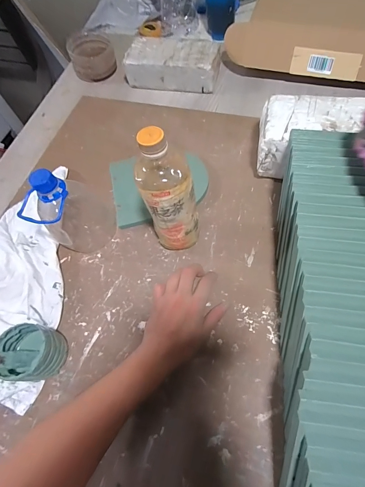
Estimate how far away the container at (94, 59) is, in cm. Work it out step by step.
Endpoints: (89, 31), (89, 82)
Actual span ≈ 12.2 cm
Span in pixels = 82 − 31 = 51 px
Focal length ≈ 280 px
Depth = focal length × actual span ÷ span in pixels = 280 × 12.2 ÷ 51 = 67.0 cm
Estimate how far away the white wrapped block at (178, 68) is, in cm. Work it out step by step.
Endpoints: (123, 61), (219, 67)
Actual span ≈ 22.0 cm
Span in pixels = √((219 − 123)² + (67 − 61)²) = 96 px
Depth = focal length × actual span ÷ span in pixels = 280 × 22.0 ÷ 96 = 64.2 cm
